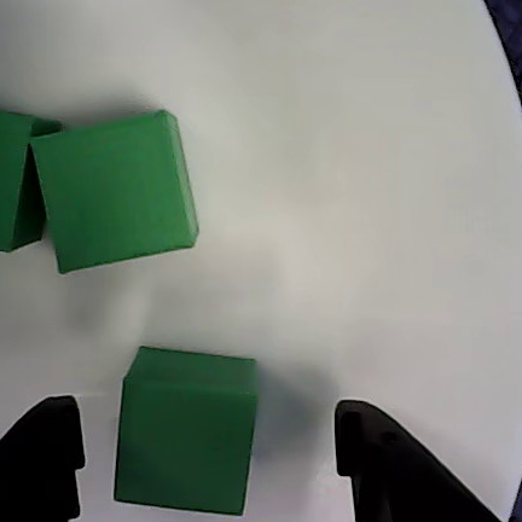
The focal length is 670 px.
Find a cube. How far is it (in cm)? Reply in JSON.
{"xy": [189, 406], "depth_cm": 9.4}
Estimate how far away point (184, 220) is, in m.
0.090
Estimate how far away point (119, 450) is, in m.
0.094
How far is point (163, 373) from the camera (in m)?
0.099
